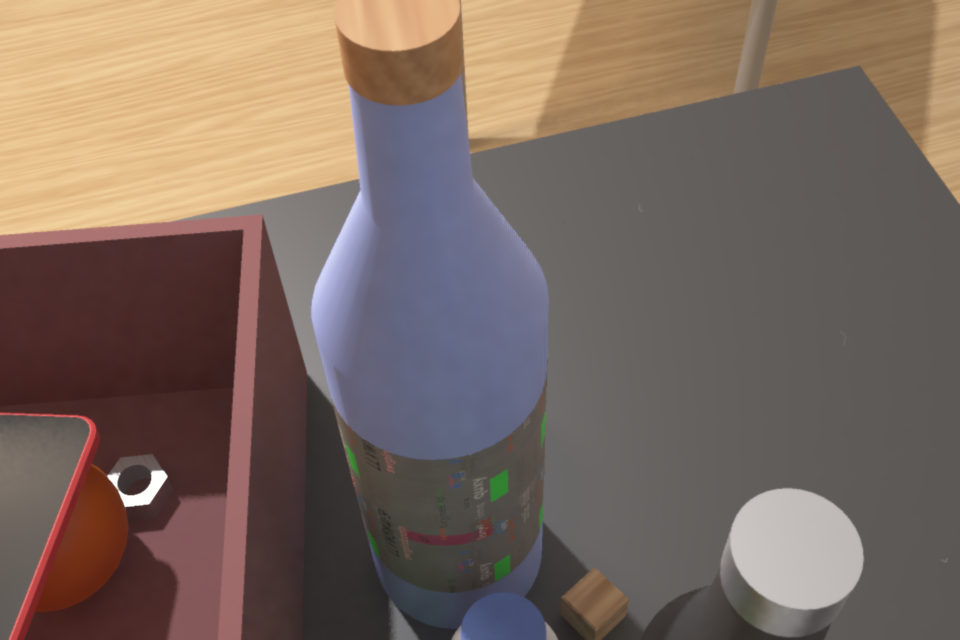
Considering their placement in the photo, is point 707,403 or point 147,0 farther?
point 147,0

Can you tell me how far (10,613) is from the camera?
41.0 centimetres

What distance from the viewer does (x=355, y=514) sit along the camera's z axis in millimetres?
523

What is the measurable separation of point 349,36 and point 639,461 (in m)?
0.320

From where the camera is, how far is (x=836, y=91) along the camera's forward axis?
678 mm

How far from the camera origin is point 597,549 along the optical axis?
1.671 feet

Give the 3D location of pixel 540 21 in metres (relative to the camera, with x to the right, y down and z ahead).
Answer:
(0.095, -0.470, 1.778)

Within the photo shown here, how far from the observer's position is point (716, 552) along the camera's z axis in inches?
19.94

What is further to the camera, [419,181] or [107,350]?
[107,350]

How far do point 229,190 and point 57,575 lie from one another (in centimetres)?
118.0

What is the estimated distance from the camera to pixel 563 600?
476mm

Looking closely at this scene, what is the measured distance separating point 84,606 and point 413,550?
0.550ft

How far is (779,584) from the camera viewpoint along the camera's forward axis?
0.255m

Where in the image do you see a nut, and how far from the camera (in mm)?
[149, 497], 512 mm

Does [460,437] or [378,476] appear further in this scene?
[378,476]

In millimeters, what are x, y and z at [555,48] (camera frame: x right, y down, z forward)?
(116, -418, 1740)

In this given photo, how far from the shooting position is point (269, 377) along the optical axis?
1.503 ft

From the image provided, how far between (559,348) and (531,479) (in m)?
0.165
